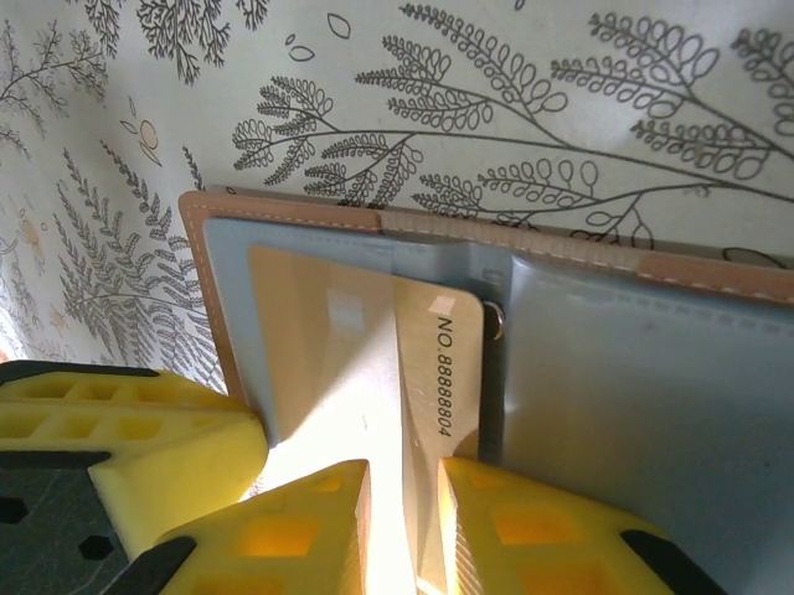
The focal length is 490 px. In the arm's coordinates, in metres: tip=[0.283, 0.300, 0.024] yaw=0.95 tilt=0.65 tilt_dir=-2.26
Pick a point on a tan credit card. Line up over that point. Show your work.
Tan credit card: at (323, 322)
Going straight down, the gripper lands at: (416, 471)
Offset right in the picture ≈ -0.021 m
Offset up in the picture ≈ 0.026 m
Picture right, in the arm's axes = (cos(yaw), sin(yaw)) = (cos(0.95), sin(0.95)) = (0.582, 0.813)
Picture up, in the arm's axes = (-sin(yaw), cos(yaw)) = (-0.813, 0.582)
Move = offset right × picture right + offset up × picture up = -0.021 × (0.582, 0.813) + 0.026 × (-0.813, 0.582) = (-0.033, -0.002) m
New position = tip + move = (0.283, 0.300) + (-0.033, -0.002) = (0.250, 0.298) m
Length of the move = √((-0.033)² + (-0.002)²) = 0.033 m
Lined up to begin with (within 0.02 m)? 0.033 ≥ 0.02, so no
